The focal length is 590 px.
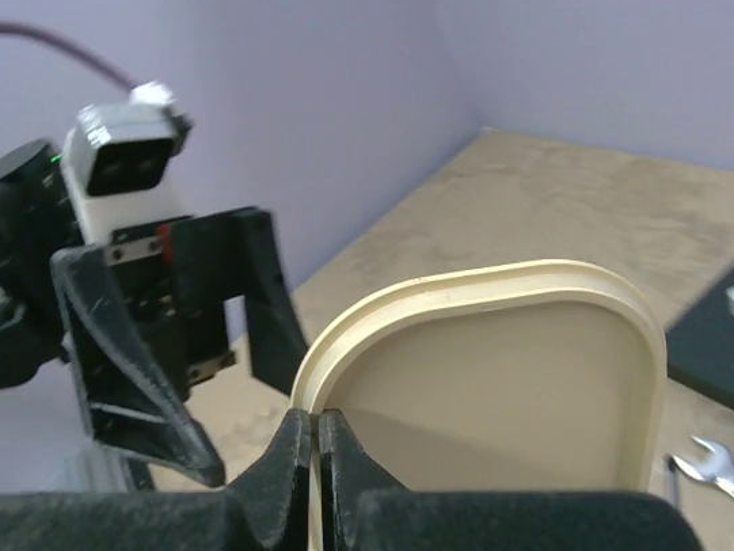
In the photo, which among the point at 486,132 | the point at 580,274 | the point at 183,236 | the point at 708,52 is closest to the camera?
the point at 580,274

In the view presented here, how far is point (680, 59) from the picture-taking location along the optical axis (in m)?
0.648

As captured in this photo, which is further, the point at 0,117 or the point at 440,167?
the point at 440,167

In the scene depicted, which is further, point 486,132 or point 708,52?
point 486,132

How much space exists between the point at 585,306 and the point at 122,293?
213 millimetres

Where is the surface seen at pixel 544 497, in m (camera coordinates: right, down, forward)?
(0.010, 0.013, 0.035)

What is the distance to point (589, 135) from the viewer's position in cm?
75.8

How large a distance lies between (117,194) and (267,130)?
0.547 metres

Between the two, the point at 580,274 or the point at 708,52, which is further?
the point at 708,52

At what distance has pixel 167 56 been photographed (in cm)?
70.6

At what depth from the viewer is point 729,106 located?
25.13 inches

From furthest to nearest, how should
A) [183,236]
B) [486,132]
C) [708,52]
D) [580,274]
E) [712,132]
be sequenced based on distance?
1. [486,132]
2. [712,132]
3. [708,52]
4. [183,236]
5. [580,274]

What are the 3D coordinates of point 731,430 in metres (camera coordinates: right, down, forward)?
(0.263, 0.113, 0.440)

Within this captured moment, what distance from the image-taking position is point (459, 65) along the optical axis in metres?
0.917

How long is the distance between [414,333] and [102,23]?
2.200ft

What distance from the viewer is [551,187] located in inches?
28.29

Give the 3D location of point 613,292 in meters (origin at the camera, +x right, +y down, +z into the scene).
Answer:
(0.059, 0.004, 0.147)

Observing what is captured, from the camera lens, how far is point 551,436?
0.166m

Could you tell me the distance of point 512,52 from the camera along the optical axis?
84.6 centimetres

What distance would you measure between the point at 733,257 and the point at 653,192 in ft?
0.406

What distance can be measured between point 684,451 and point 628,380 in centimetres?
34.5

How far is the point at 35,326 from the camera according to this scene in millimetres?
309

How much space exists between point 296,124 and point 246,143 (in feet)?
0.251
